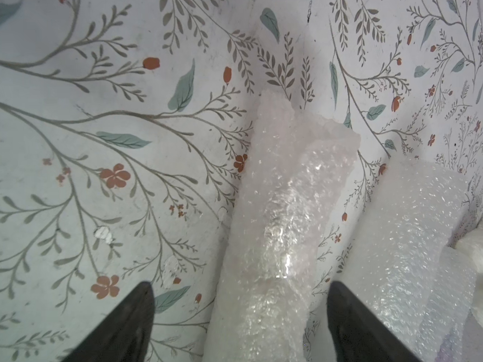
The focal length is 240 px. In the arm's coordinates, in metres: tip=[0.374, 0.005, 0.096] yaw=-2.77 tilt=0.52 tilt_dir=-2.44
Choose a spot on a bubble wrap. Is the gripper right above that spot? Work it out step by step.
Bubble wrap: at (446, 312)
Spot straight below the gripper: (183, 197)
Gap right in the image ≈ 0.350 m
Gap up in the image ≈ -0.226 m
Image right, in the arm's axes = (cos(yaw), sin(yaw)) = (cos(-2.77), sin(-2.77)) = (-0.932, -0.363)
Image up, in the arm's axes = (-sin(yaw), cos(yaw)) = (0.363, -0.932)
Move = gap right × image right + gap up × image up = 0.350 × (-0.932, -0.363) + (-0.226) × (0.363, -0.932) = (-0.408, 0.084) m
Target = tip + move = (0.374, 0.005) + (-0.408, 0.084) = (-0.034, 0.089) m
Distance to move = √((-0.408)² + 0.084²) = 0.417 m
Lined up (within 0.02 m)? 0.417 ≥ 0.02, so no
